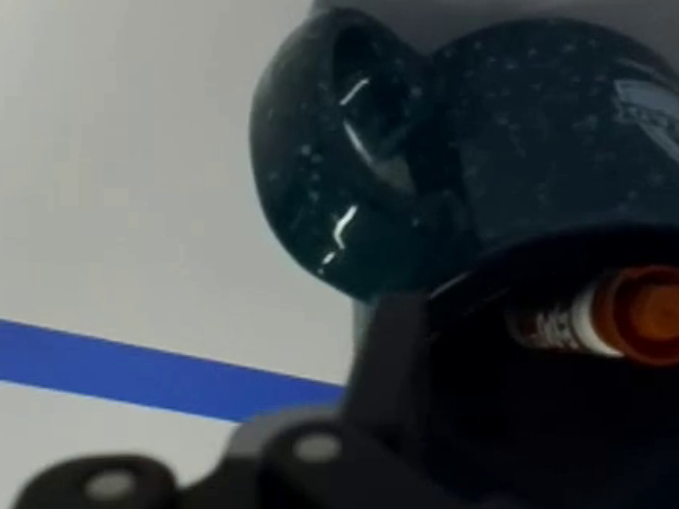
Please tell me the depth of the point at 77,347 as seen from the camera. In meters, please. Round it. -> 0.35 m
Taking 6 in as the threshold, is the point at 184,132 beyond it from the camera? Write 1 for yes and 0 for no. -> 1
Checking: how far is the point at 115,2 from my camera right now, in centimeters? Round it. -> 28 cm
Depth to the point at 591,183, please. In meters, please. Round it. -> 0.21 m
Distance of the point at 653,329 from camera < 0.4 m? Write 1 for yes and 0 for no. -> 1
